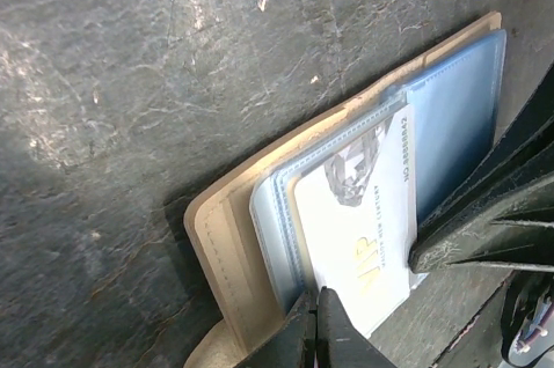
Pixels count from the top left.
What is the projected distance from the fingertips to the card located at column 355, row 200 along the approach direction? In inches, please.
0.9 inches.
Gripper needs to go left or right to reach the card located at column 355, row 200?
Right.
